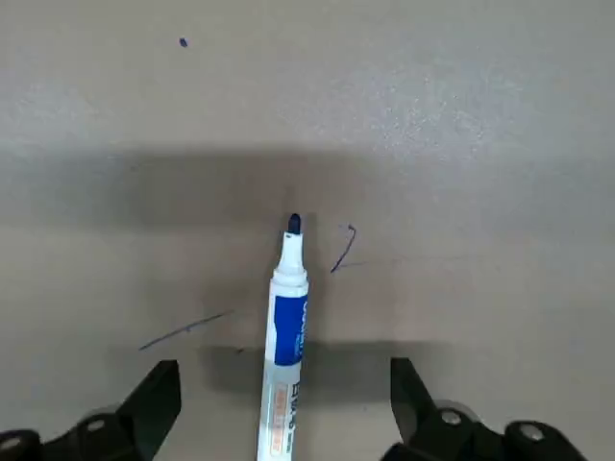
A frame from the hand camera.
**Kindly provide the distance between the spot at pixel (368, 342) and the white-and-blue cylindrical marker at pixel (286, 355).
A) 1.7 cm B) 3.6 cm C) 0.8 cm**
B)

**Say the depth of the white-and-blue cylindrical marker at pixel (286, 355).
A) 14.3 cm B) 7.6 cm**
A)

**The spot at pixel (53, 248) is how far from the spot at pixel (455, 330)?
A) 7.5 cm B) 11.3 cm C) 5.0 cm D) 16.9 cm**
D)

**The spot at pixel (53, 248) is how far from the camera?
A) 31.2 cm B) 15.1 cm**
B)

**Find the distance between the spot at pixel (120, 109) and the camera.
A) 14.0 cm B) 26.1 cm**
A)

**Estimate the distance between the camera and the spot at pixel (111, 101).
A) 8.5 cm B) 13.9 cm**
B)

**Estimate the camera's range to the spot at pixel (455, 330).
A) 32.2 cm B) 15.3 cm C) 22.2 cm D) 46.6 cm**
B)

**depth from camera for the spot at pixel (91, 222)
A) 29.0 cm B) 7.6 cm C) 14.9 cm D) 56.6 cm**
C)

